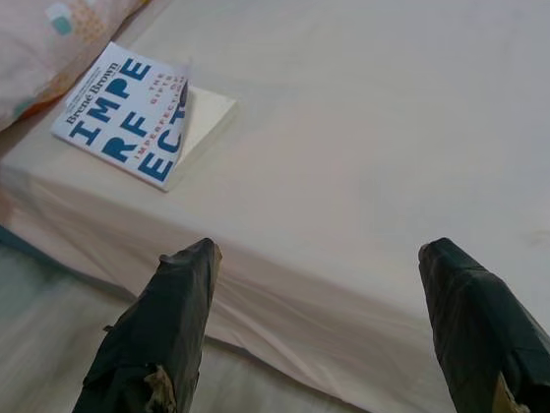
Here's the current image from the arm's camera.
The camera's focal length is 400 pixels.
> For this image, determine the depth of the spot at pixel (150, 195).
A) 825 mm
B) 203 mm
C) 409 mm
C) 409 mm
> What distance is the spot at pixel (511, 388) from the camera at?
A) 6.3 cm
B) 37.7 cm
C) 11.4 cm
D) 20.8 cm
A) 6.3 cm
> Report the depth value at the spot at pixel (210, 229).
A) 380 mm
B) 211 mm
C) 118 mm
A) 380 mm
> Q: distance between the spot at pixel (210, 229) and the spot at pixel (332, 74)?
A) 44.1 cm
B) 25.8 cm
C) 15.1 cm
B) 25.8 cm
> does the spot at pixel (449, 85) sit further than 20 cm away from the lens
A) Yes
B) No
A) Yes
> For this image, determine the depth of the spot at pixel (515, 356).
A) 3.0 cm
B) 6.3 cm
B) 6.3 cm
